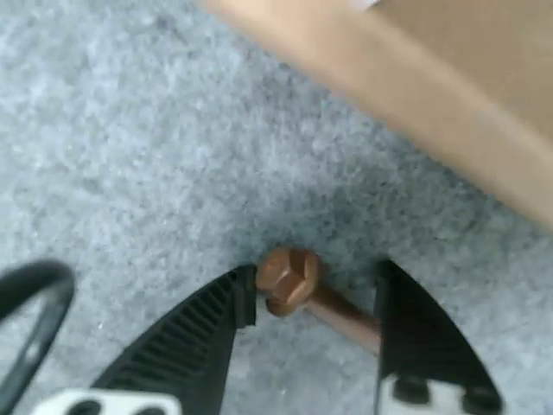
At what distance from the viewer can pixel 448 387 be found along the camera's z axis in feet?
0.241

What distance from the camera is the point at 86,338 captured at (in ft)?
0.410

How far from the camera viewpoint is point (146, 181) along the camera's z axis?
106mm

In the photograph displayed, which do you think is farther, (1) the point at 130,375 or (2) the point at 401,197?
(2) the point at 401,197

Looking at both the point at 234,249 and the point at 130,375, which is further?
the point at 234,249

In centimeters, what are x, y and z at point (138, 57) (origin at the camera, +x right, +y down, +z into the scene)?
(-3.3, -3.6, 9.4)

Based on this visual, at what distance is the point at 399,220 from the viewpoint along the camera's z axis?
0.115 m

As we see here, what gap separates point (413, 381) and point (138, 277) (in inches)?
3.16

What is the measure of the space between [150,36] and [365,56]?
0.051m

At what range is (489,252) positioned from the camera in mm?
121

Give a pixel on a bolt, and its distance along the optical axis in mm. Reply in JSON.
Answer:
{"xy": [289, 278], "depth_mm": 100}

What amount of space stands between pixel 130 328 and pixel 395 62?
0.355 feet

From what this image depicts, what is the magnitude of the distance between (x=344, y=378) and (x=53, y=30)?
135 mm

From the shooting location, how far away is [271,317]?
0.126 m

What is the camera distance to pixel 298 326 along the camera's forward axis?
5.05 inches

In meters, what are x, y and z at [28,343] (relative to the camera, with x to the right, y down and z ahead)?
(-0.079, 0.043, 0.125)

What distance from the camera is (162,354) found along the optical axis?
8.7 centimetres
